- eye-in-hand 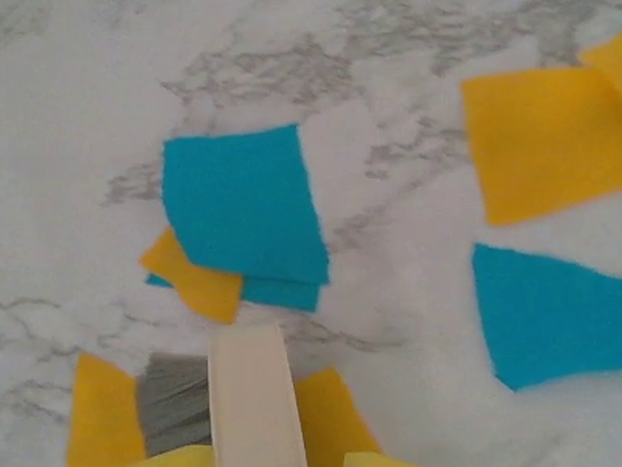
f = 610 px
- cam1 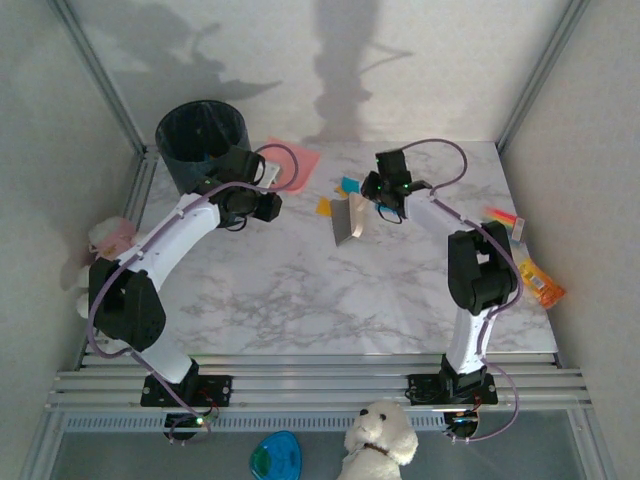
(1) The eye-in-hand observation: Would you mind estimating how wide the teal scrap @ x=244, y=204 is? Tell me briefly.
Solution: Roughly 5.5 centimeters.
